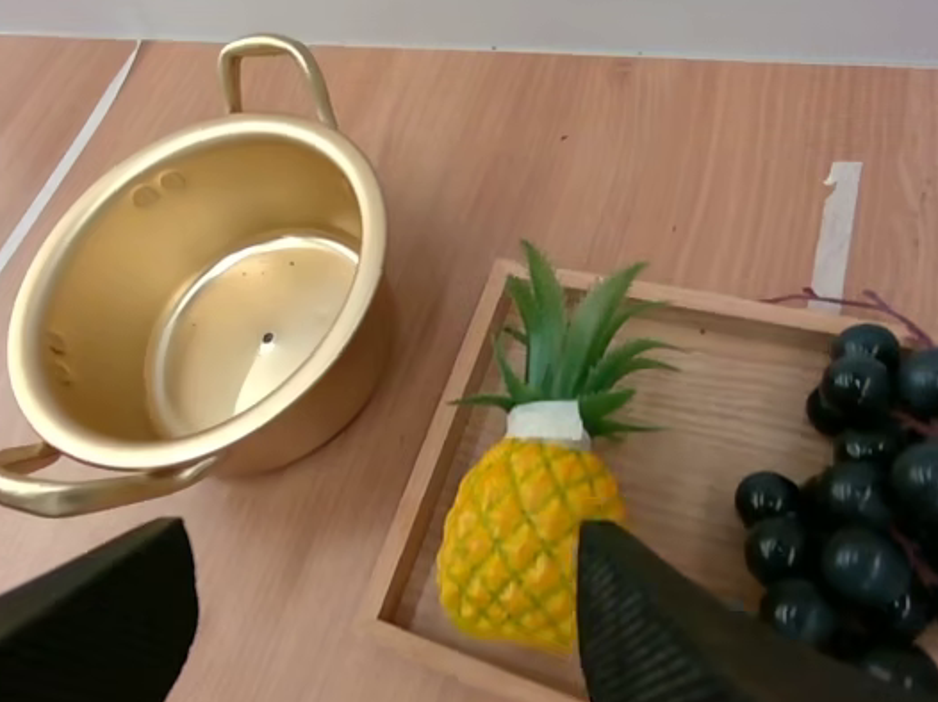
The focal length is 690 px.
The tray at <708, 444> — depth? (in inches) Roughly 9.9 in.
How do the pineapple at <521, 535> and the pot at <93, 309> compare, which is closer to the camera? The pineapple.
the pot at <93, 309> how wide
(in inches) Roughly 6.8 in.
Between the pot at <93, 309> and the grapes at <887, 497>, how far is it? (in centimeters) Roughly 31.7 cm.
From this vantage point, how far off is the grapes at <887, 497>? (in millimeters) Roughly 191 mm.
